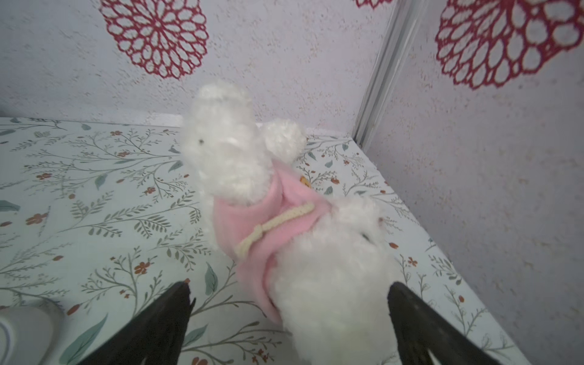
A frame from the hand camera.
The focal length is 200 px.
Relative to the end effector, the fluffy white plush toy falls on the right.
